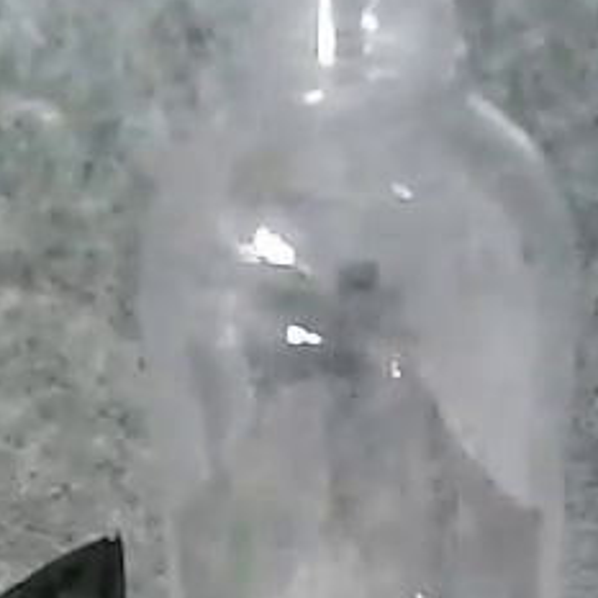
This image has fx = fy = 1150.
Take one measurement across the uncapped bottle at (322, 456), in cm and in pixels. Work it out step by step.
Real size: about 5.1 cm
Endpoints: (152, 456), (563, 456)
Apparent size = 563 - 152 = 411 px
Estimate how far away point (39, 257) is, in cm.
13.5
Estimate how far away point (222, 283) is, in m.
0.132
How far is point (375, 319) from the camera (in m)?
0.124
